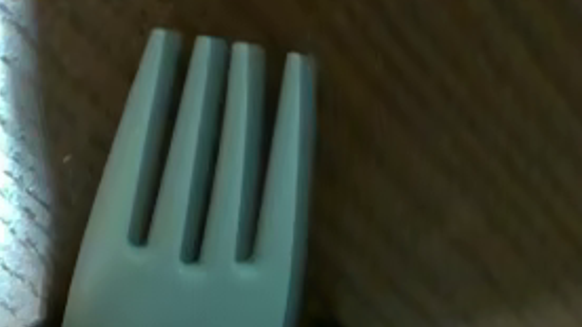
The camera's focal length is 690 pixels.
1. Identify the one closer to the camera: the point at [192, 129] or the point at [538, 262].
point at [192, 129]
2. From this vantage point, how far off is the point at [505, 239] in m?
0.093
3. So how far is the point at [131, 104] from the point at [230, 302] in m?
0.025
4. Estimate the distance between the camera and the point at [131, 104]. Give it in m.
0.074
5. distance camera the point at [22, 43]
Give it in m.
0.072
